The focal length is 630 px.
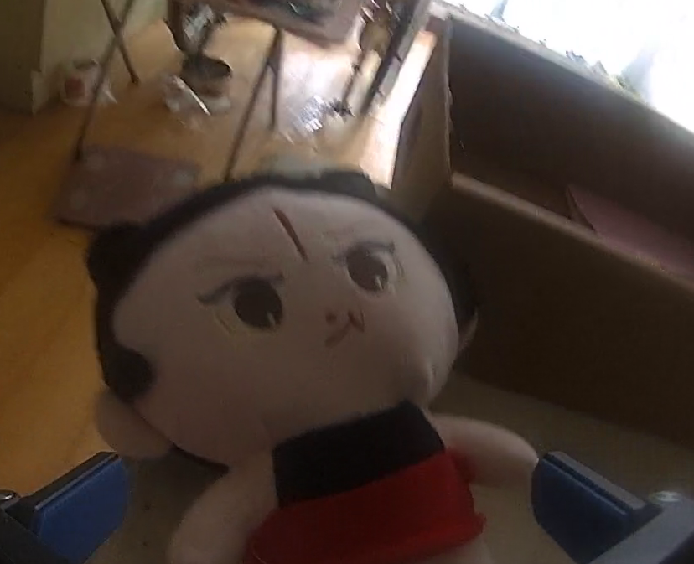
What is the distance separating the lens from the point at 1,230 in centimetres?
115.3

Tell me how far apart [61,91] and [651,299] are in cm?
159.1

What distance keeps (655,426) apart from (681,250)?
30.0cm

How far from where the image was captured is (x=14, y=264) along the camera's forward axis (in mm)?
1105

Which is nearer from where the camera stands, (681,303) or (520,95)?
(681,303)

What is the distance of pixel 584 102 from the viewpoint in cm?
52.3

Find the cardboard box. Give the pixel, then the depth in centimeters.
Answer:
(644,328), 32.1 centimeters

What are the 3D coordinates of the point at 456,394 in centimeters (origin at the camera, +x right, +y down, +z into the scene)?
(6.5, 6.6, 36.2)

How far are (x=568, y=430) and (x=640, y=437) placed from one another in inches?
2.54

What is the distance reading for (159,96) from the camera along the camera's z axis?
1.595 metres

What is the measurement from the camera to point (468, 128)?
1.831 feet

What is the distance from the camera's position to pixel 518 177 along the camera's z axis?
0.585m

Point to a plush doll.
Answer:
[292,344]

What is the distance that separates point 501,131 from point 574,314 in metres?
0.280

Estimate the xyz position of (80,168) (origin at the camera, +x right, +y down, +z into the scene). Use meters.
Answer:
(-0.593, -0.259, 1.302)

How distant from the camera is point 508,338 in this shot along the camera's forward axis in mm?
345

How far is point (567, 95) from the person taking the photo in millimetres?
522
